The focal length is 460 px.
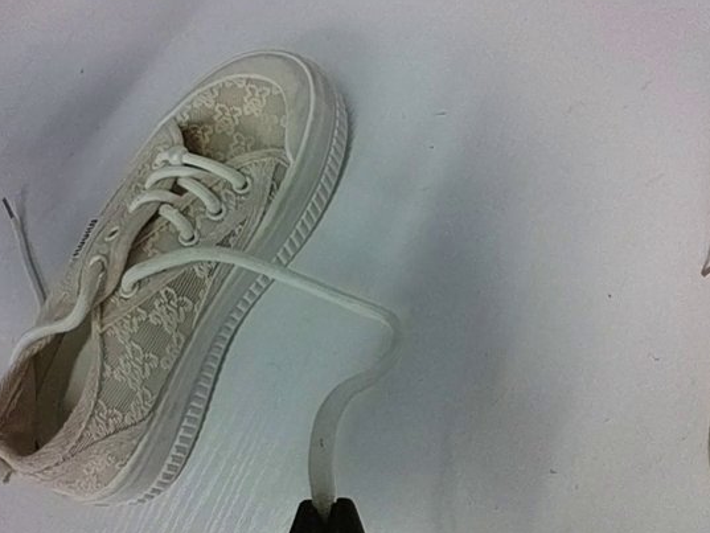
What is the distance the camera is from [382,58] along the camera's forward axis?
266 mm

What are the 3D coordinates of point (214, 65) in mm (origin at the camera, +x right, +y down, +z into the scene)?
(-93, -138, 280)

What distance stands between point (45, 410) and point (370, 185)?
188 mm

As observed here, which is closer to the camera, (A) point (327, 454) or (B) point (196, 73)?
(A) point (327, 454)

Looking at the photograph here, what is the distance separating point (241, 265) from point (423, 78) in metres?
0.161

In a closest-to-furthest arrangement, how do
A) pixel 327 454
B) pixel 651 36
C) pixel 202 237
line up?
1. pixel 202 237
2. pixel 327 454
3. pixel 651 36

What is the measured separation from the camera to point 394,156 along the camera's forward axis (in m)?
0.242

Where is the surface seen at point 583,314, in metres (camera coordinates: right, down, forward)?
(0.113, 0.022, 0.205)

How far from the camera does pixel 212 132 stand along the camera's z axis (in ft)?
0.713

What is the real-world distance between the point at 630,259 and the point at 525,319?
70 millimetres

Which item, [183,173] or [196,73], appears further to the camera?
[196,73]

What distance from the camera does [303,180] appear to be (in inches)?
7.97

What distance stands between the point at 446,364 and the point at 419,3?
0.794 feet

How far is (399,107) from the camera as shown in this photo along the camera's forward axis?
0.253 m

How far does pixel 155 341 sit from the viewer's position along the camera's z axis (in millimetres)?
156

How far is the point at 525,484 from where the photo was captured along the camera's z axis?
183 millimetres

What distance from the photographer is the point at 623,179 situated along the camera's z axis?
0.742 ft

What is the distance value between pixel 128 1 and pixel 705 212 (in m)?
0.466

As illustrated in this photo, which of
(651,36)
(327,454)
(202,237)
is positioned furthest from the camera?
(651,36)

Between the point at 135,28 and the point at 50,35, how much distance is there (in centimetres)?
11.5

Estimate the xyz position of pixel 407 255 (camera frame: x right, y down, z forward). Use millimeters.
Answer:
(26, -5, 223)

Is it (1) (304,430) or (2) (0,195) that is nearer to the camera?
(1) (304,430)

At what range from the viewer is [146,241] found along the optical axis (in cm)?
17.1
